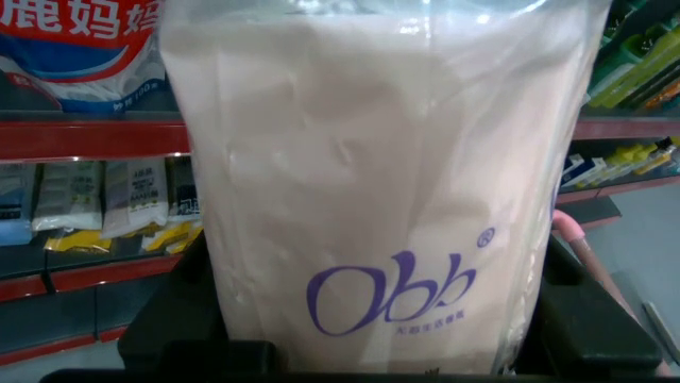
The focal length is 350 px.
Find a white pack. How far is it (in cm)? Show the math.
Position in the image: (135, 177)
Opposite edges: (106, 198), (166, 198)
Apparent size = 166 - 106 = 60 px
Real size ≈ 11.5 cm
Distance from the camera = focal length * real size / apparent size = 350 * 11.5 / 60 = 67.1 cm
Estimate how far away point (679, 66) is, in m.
0.685
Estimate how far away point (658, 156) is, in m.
1.264
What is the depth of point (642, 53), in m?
0.603
